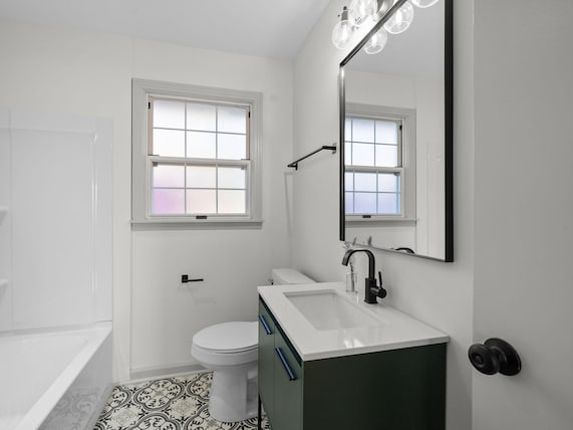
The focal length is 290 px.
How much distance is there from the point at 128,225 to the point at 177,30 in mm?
1500

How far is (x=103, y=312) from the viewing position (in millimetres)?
2120

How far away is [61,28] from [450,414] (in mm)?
3172

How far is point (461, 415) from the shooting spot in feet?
3.23

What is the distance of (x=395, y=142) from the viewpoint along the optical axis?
1.33m

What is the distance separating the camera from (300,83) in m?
2.41

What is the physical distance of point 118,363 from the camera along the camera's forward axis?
215 centimetres

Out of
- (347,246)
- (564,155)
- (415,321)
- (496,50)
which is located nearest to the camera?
(564,155)

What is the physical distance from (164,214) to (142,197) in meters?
0.21

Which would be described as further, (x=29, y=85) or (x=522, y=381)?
(x=29, y=85)

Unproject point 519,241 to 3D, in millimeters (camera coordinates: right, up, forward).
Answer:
(410, -47, 538)

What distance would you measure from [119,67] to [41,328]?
2000 mm

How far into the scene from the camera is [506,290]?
1.86 ft

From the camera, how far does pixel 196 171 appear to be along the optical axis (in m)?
2.41

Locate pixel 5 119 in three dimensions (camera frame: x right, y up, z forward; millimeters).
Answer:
(-1952, 665, 1939)

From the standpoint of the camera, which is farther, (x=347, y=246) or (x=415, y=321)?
(x=347, y=246)

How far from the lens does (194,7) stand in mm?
1918

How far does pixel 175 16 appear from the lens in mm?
1992

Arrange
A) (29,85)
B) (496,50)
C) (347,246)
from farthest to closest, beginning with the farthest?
(29,85), (347,246), (496,50)

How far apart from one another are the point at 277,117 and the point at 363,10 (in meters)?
1.26

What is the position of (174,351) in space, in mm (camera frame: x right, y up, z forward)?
(-897, -1080, 2286)

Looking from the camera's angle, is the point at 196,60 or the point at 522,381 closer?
the point at 522,381

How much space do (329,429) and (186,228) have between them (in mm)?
1775
